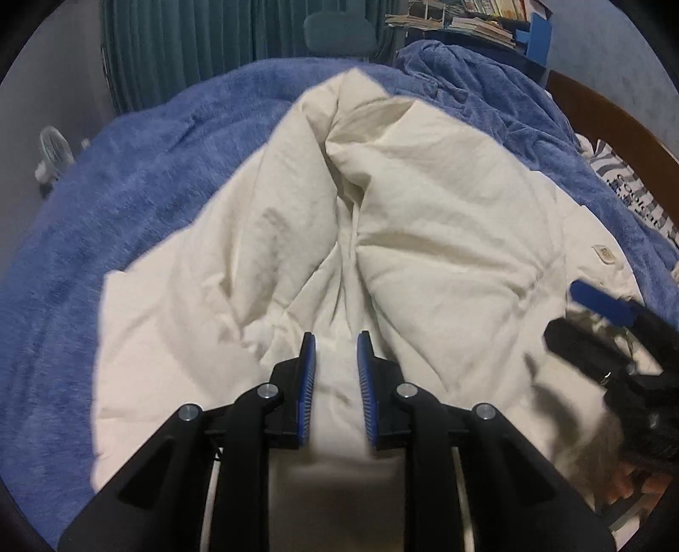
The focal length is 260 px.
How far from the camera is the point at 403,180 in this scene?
0.126 metres

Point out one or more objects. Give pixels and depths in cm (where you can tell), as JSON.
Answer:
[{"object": "teal chair headrest", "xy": [339, 31]}, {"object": "blue fleece blanket", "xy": [127, 191], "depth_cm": 24.3}, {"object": "cream padded garment", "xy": [424, 212], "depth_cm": 11.8}]

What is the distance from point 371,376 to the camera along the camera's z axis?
85 mm

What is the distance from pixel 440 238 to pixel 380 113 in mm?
113

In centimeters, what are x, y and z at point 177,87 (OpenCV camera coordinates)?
(-117.0, -138.2, 124.4)

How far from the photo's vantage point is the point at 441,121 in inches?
6.56

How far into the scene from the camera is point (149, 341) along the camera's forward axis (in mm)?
122

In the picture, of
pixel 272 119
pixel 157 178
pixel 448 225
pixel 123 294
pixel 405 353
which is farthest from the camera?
pixel 272 119

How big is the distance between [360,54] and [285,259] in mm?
1251

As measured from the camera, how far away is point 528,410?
9.0 cm

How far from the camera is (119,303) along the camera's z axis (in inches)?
5.68

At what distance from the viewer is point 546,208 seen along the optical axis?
0.146 metres

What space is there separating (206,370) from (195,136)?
45.4 centimetres

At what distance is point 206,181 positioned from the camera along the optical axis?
271 mm

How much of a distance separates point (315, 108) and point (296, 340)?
15.5 cm

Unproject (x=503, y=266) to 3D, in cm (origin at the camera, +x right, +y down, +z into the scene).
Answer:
(8.4, -0.5, 11.3)

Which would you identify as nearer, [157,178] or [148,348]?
[148,348]
